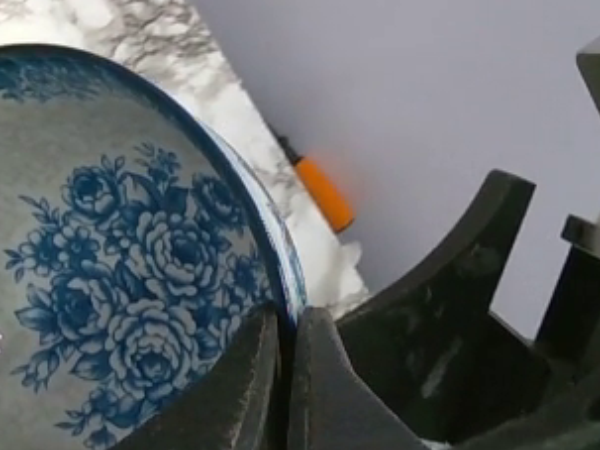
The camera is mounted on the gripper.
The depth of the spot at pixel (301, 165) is 59.8 centimeters.
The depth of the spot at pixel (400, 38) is 52.5 centimeters.
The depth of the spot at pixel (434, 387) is 27.6 centimeters.
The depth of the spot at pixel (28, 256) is 19.2 centimeters.
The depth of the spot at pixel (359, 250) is 63.5 centimeters.
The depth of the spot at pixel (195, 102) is 49.4 centimeters.
